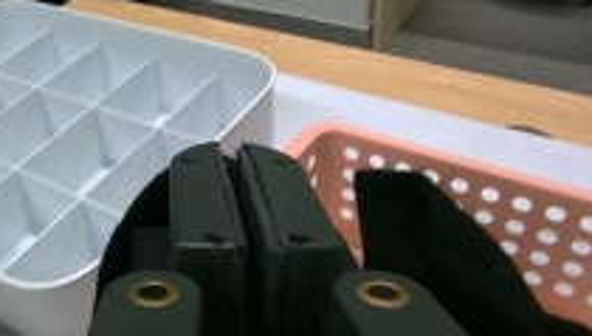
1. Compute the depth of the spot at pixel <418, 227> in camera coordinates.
0.334 m
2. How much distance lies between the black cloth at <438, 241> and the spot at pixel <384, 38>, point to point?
1.445 m
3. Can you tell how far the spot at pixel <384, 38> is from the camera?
1.700 m
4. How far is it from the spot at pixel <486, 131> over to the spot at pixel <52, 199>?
0.319 m
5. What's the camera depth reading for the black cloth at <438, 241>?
0.315 m
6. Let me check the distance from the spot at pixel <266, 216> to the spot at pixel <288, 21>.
1.730 m
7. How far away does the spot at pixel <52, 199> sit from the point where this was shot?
0.377 m
